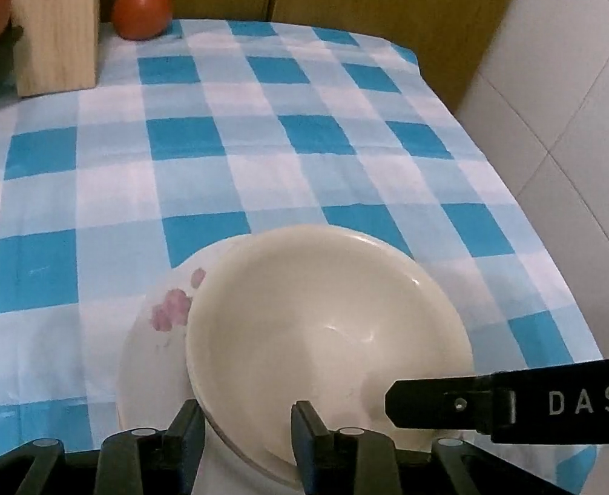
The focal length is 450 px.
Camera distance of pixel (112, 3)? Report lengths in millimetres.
Approx. 435 millimetres.
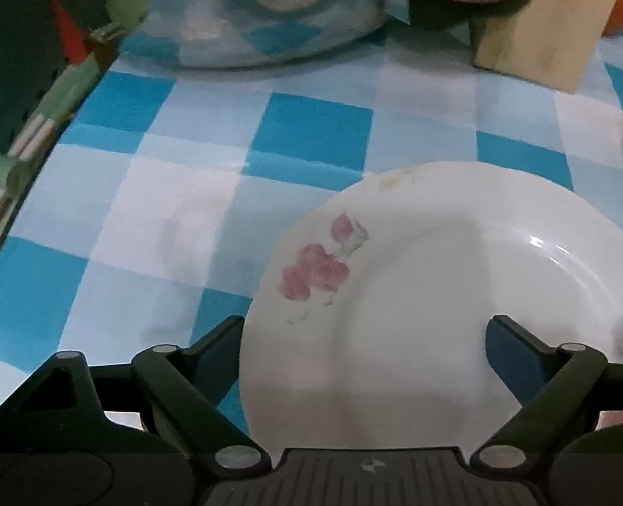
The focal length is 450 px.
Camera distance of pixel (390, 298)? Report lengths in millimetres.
Approx. 162 millimetres.
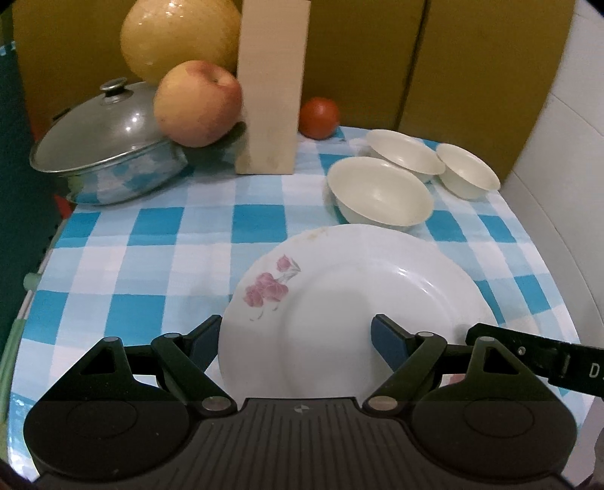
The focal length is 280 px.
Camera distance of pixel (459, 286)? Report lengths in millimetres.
Approx. 168 millimetres.
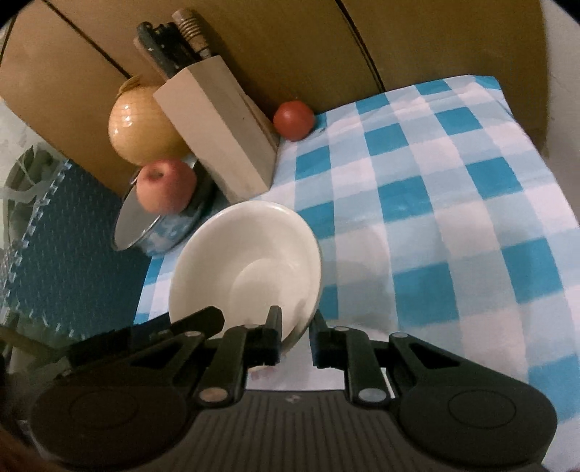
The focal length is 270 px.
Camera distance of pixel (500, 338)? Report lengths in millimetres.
Approx. 162 millimetres.
